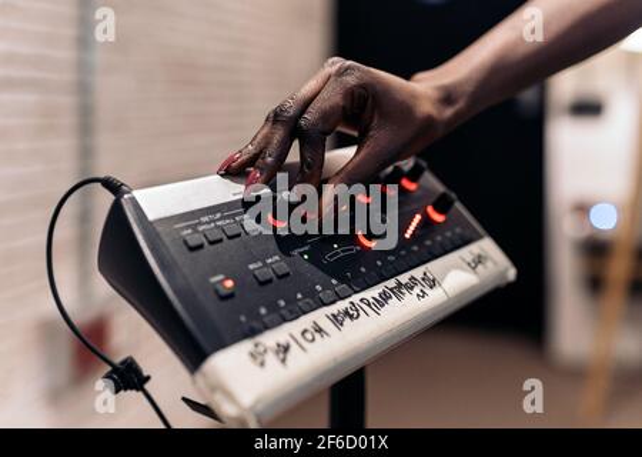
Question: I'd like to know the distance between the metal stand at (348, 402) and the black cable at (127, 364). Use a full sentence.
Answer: The real-world distance between the metal stand at (348, 402) and the black cable at (127, 364) is approximately 7.1 inches.

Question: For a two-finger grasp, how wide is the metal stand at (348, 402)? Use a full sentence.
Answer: The width across the metal stand at (348, 402) works out to 1.0 inches.

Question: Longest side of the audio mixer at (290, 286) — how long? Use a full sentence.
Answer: The longest visible dimension of the audio mixer at (290, 286) is 9.4 inches.

